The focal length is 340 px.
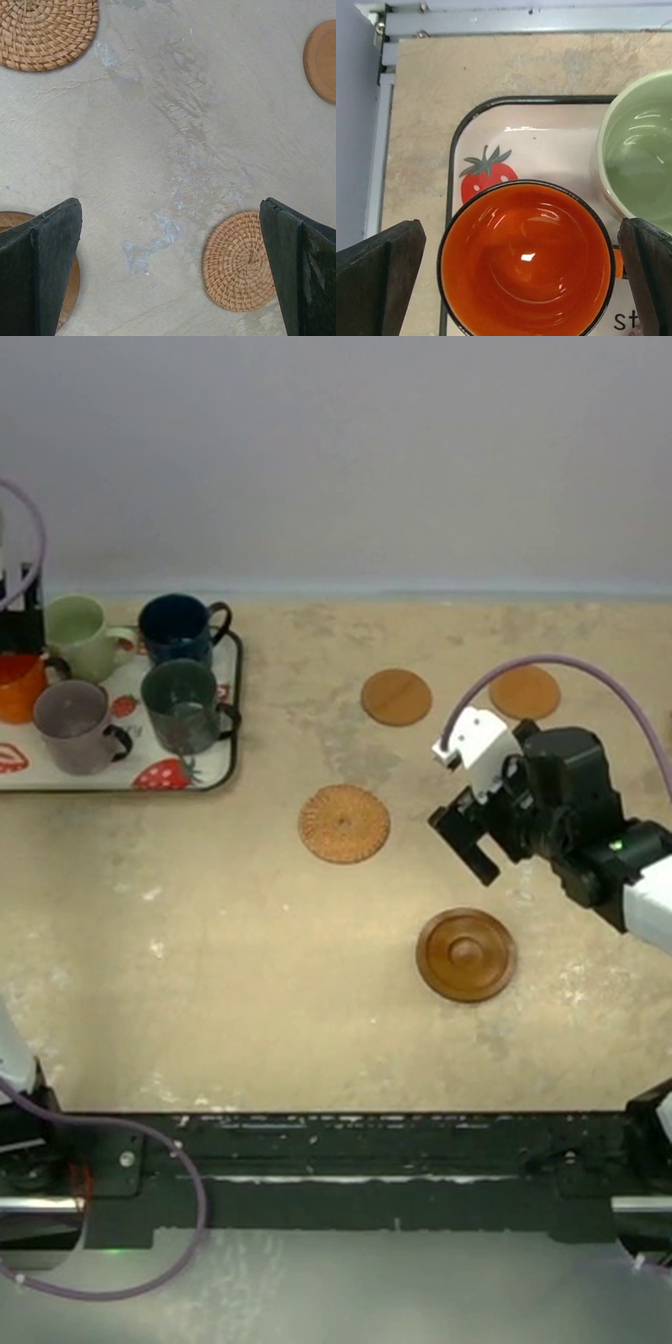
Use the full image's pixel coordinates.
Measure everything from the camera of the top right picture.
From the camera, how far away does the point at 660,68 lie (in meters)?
0.259

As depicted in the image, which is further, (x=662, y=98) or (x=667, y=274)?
(x=662, y=98)

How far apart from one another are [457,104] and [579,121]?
102mm

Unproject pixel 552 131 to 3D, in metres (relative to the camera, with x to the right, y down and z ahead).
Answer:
(0.038, -0.028, 0.264)

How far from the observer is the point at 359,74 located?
1.036 ft

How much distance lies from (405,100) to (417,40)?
5.4 cm

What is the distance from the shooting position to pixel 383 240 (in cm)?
11.8

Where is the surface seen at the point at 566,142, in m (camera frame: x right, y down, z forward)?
(0.048, -0.020, 0.261)

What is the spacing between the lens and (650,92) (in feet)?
0.596

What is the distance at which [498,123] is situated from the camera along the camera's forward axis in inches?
10.52

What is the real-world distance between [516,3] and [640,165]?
0.589 feet

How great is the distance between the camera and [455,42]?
0.971 ft

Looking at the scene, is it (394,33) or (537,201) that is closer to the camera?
(537,201)

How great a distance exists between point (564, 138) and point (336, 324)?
20.2 cm

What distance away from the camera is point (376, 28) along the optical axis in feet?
1.105

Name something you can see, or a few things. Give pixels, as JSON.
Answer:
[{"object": "orange cup", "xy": [524, 265]}]

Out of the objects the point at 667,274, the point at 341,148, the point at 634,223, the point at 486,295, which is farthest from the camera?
the point at 341,148

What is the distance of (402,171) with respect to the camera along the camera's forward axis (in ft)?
0.943
